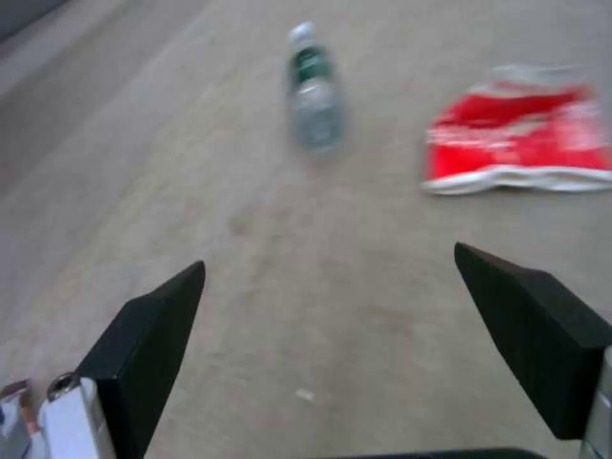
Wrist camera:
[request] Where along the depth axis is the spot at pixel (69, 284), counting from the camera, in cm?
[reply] 31.6
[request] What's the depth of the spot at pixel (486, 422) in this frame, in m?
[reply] 0.216
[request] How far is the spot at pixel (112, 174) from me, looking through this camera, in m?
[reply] 0.388
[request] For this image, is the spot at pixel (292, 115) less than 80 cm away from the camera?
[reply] yes
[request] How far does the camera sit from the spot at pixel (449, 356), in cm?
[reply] 23.8
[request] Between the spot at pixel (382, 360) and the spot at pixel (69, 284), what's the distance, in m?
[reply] 0.309
